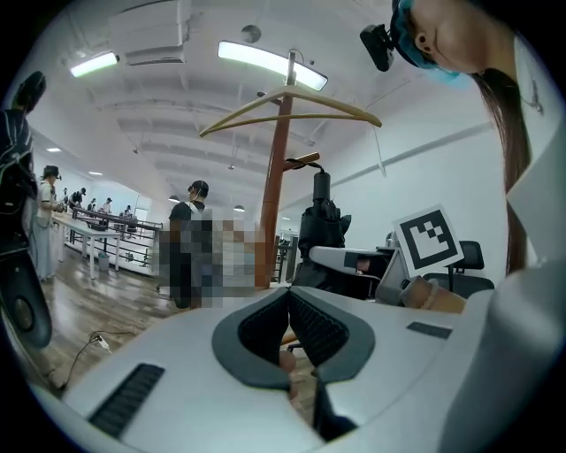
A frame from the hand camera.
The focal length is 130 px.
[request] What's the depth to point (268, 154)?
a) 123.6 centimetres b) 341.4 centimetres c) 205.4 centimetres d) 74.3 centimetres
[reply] b
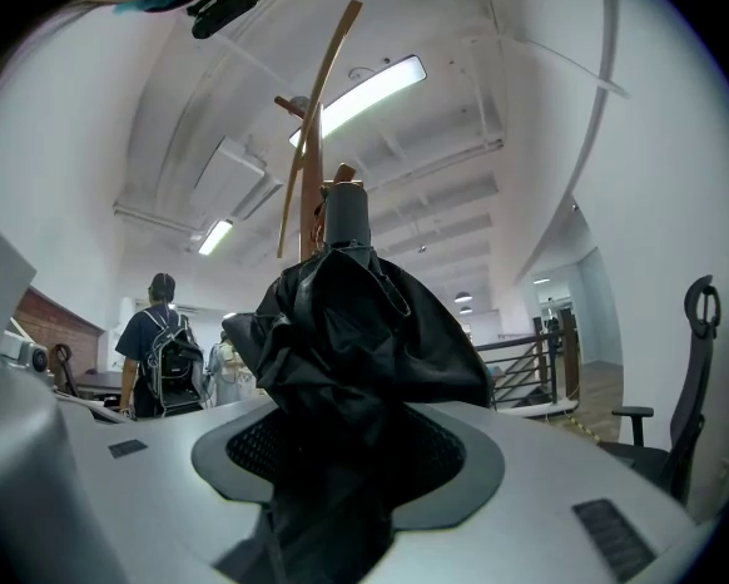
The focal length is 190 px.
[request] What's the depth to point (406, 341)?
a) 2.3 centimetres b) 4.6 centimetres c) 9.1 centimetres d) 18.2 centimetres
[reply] c
